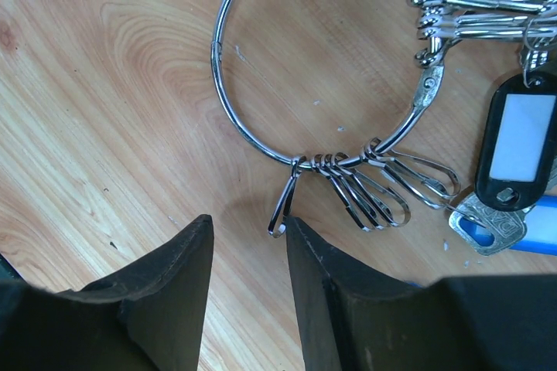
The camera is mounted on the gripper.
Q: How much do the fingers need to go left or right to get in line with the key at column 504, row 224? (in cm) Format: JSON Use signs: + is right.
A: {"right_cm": 10.0}
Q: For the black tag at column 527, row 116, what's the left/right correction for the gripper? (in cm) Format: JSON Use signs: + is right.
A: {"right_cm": 9.8}
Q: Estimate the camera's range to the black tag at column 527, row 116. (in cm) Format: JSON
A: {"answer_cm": 11.1}
